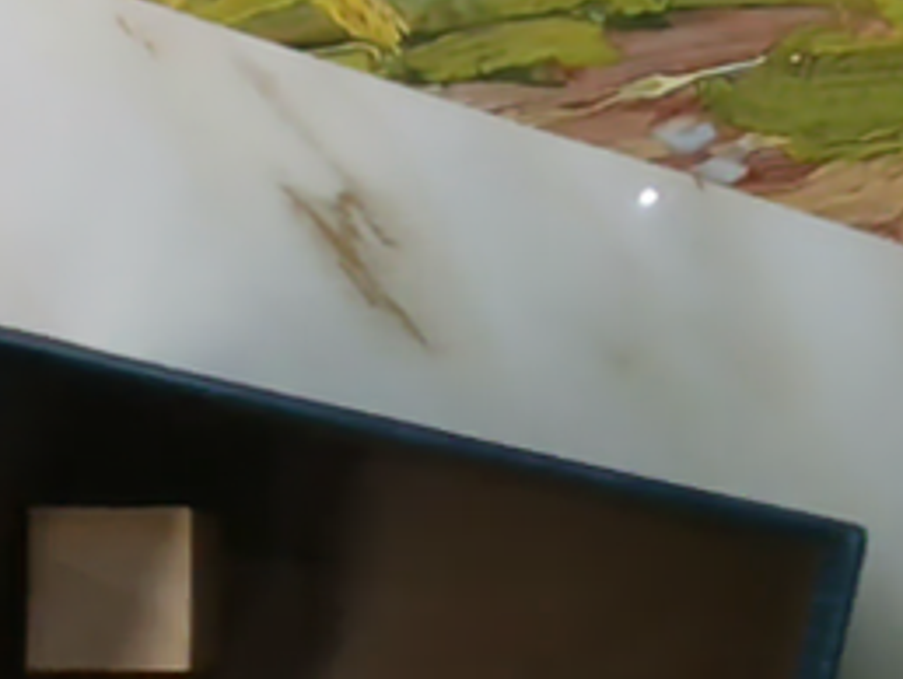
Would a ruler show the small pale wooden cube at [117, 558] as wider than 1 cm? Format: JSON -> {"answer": true}
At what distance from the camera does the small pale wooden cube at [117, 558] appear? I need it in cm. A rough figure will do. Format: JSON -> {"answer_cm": 29}
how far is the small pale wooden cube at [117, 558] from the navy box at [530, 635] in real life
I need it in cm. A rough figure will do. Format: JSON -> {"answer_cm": 8}
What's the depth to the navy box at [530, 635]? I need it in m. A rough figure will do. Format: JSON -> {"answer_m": 0.31}
